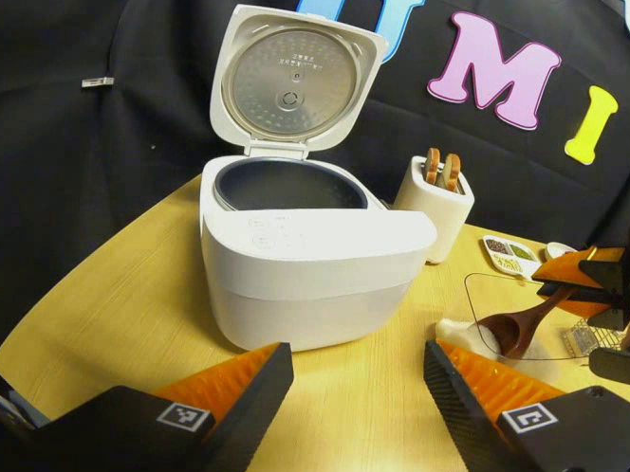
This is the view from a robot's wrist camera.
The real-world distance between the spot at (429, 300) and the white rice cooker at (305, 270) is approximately 32.5 cm.
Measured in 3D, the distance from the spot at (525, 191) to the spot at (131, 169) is 121.9 cm.
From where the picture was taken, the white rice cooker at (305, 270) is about 24.0 cm away.
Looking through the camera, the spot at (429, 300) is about 47.9 cm away.
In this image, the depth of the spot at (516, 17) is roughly 47.4 cm.
